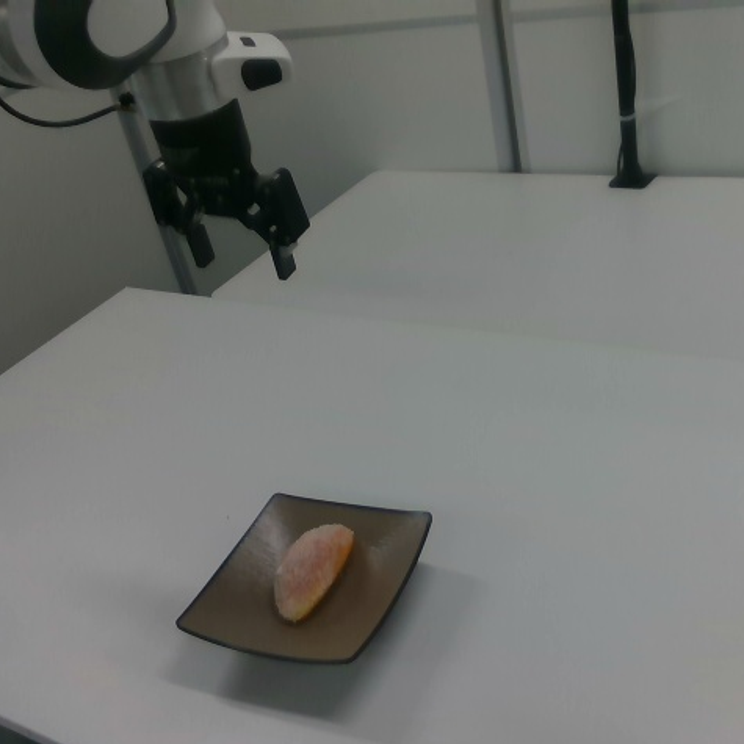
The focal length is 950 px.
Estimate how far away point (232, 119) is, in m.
0.782
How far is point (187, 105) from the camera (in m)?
0.746
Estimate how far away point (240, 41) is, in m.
0.770
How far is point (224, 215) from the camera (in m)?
0.844
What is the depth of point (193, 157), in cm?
78.0
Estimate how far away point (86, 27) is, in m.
0.626
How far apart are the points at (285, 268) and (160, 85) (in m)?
0.197
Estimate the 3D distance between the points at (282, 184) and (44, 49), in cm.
22.9
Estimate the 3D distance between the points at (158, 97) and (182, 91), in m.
0.020
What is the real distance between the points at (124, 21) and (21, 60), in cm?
7.4
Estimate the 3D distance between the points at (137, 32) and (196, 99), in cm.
9.2
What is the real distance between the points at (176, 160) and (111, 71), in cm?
13.5
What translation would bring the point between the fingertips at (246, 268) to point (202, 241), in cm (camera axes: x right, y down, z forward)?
-4.2, -2.6, 0.4
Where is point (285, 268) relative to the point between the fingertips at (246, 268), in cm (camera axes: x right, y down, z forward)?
4.2, 0.4, -3.2
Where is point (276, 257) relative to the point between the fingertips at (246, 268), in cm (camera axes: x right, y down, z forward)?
3.5, -0.5, -4.2
